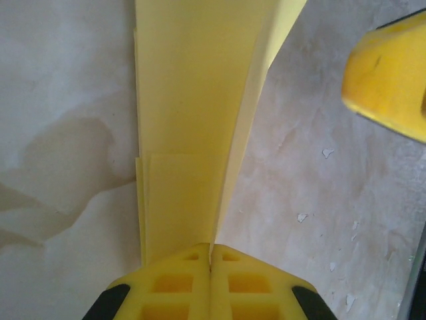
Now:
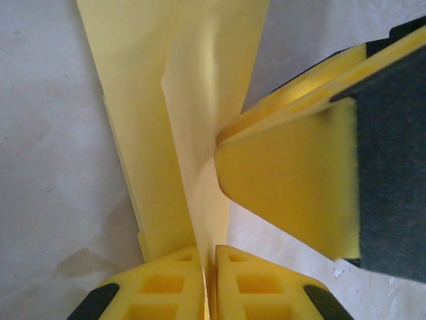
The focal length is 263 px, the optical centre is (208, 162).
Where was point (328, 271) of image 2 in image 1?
[292, 214]
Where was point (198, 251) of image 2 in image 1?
moved
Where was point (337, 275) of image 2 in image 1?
[300, 219]
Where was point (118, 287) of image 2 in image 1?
on the gripper
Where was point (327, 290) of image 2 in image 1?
on the gripper
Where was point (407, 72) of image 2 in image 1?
out of view
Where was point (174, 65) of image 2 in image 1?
out of view
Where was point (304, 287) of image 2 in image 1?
on the gripper
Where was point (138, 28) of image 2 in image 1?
out of view
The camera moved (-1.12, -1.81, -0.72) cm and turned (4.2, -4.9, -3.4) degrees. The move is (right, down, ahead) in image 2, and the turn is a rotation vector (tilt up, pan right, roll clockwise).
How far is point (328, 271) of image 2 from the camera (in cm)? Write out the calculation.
Match in image 1: (292, 214)
Lens distortion: small
Corrected for the turn = (292, 214) rotated by (-4.2, 4.9, 3.4) degrees = (315, 242)
Shift in y = 242 - 271 = -29 px
Pixels from centre = 242 - 162 = 80 px
Depth = (focal length × move down - pixels from centre × move ahead) / shift = (263 × (-1.81) - 80 × (-0.72)) / (-29) = (-476.03 - (-57.6)) / (-29) = -418.43 / (-29) = 14.4 cm
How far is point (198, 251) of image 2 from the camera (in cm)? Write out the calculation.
Match in image 1: it moved, so can't triangulate
Depth by eye ≈ 8.3 cm
